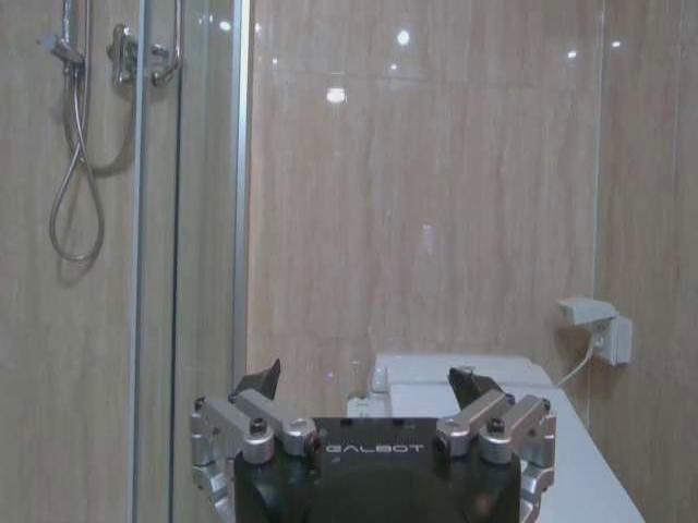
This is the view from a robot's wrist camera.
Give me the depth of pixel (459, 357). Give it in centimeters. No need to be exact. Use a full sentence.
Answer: Seen from the camera, pixel (459, 357) lies at a depth of 98 cm.
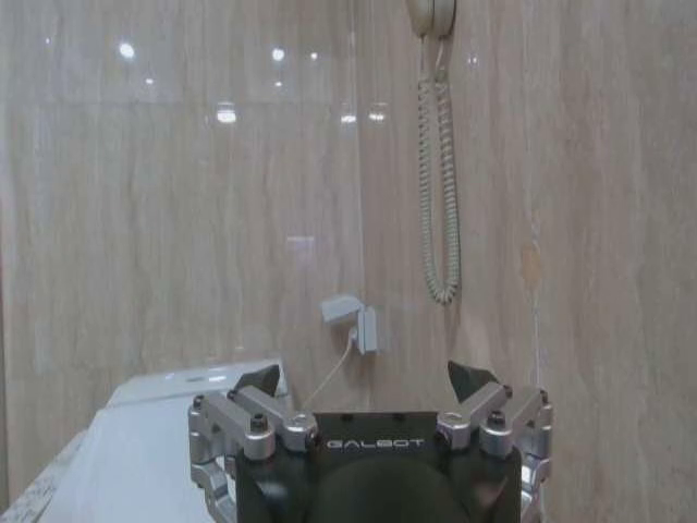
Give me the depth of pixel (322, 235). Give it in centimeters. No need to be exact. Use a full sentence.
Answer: Seen from the camera, pixel (322, 235) lies at a depth of 115 cm.
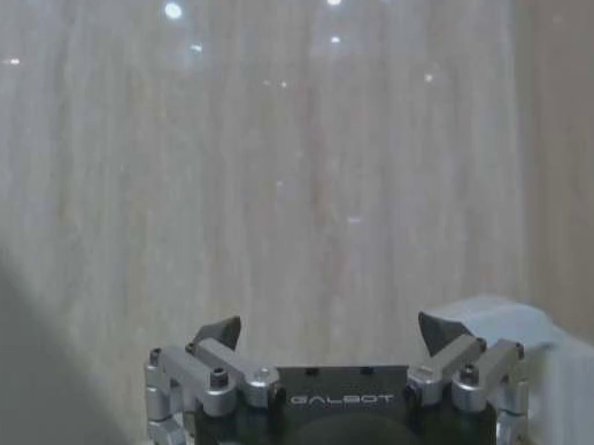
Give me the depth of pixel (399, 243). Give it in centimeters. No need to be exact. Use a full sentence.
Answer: Seen from the camera, pixel (399, 243) lies at a depth of 52 cm.
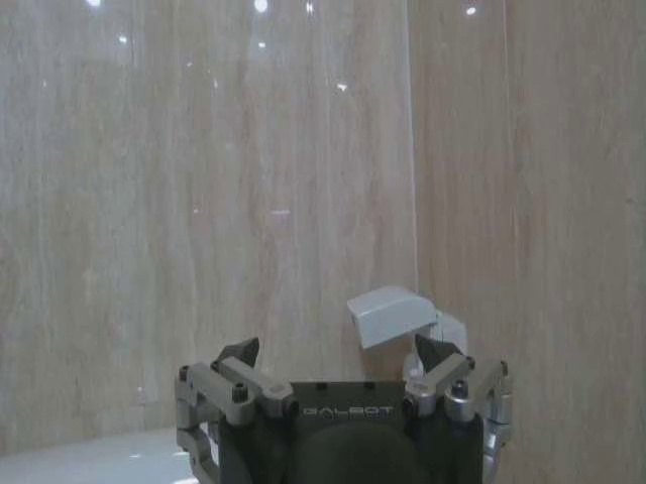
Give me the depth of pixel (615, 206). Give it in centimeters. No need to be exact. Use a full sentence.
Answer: Seen from the camera, pixel (615, 206) lies at a depth of 25 cm.
